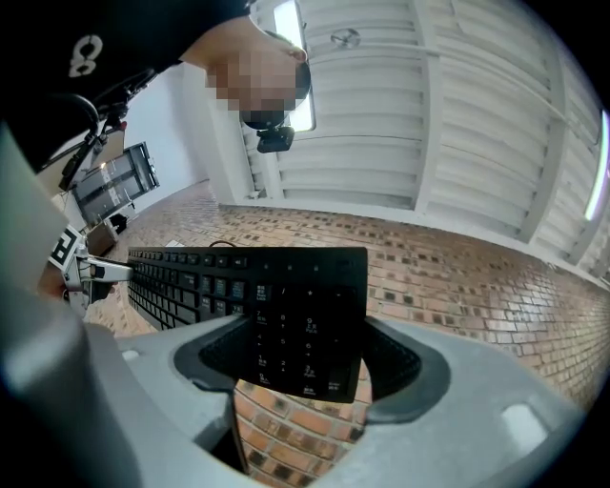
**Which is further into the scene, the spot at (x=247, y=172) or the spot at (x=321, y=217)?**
the spot at (x=247, y=172)

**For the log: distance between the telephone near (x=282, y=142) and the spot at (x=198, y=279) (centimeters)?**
not in view

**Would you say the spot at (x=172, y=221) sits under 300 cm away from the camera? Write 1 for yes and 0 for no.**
1

